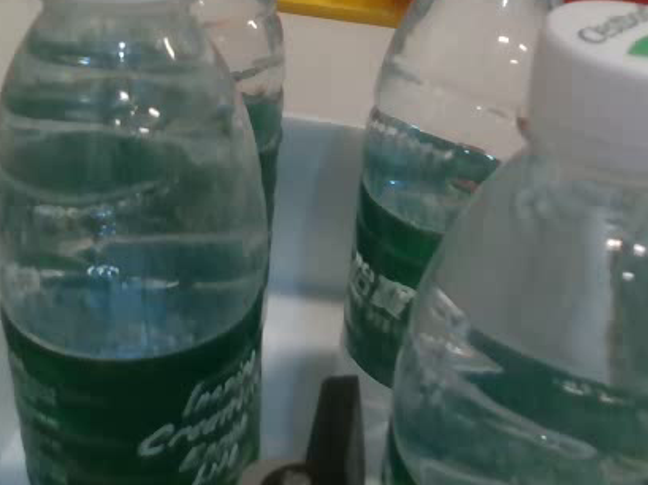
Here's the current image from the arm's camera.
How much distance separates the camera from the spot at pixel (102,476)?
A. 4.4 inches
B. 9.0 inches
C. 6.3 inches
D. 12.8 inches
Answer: B.
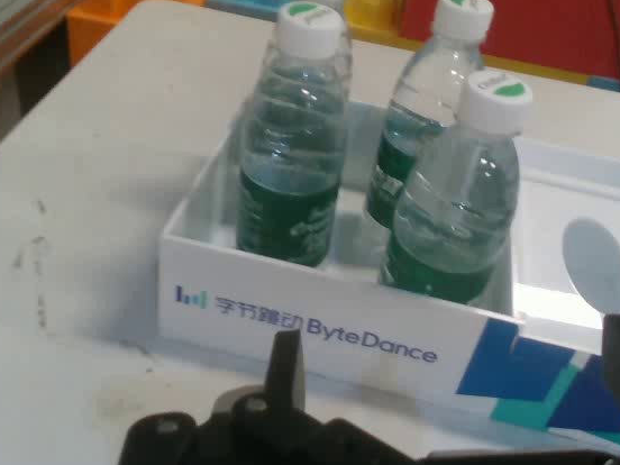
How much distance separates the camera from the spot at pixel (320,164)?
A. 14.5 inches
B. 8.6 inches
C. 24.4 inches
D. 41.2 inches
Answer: A.
